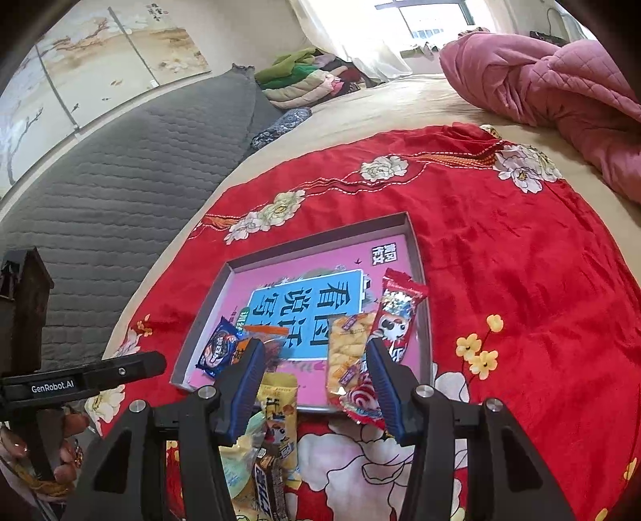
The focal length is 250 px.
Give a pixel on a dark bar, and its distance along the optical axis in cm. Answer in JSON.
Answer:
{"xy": [269, 489], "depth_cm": 13.5}

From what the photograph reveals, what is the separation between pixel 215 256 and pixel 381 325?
42.5cm

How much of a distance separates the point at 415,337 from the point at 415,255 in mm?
88

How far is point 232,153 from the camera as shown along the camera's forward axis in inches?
42.41

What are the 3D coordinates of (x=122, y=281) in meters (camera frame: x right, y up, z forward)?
(-0.608, -0.002, 0.589)

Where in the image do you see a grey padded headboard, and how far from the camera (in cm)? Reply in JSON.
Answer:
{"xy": [120, 180], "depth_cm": 60.2}

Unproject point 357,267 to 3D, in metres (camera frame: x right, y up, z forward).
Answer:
(0.048, 0.016, 0.298)

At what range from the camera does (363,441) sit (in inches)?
6.48

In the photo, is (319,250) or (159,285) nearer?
(319,250)

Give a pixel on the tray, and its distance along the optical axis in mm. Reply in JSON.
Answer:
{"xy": [317, 249], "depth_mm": 346}

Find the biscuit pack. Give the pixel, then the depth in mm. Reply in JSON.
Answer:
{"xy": [349, 345], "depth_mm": 197}

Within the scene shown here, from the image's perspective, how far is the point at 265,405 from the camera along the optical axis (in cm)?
16.0

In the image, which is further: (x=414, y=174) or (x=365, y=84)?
(x=365, y=84)

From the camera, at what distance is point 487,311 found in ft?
0.602

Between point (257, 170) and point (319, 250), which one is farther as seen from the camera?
point (257, 170)

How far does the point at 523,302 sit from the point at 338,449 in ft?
0.692

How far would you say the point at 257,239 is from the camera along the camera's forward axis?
0.460 m

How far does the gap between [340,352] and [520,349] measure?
16.0 cm

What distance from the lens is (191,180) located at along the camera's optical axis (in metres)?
0.867

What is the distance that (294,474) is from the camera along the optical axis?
16.4 cm

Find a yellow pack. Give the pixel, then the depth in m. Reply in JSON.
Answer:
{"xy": [281, 401], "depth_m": 0.158}

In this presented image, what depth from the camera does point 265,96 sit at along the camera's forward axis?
138.7 centimetres
